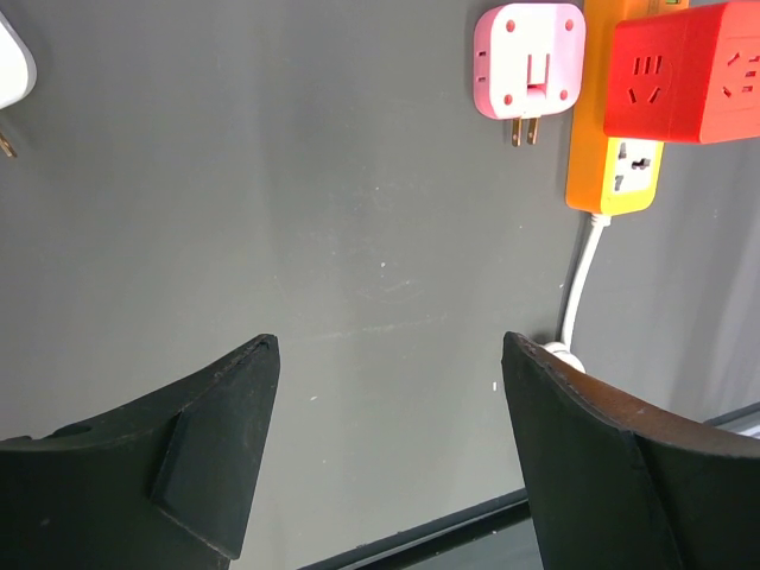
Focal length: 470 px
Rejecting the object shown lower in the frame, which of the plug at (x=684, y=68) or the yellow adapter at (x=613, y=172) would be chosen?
the plug
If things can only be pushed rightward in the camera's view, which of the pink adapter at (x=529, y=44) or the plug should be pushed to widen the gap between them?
the plug
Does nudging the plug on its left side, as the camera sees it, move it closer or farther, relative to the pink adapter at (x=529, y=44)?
farther
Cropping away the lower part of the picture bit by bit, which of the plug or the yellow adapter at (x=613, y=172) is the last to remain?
the plug
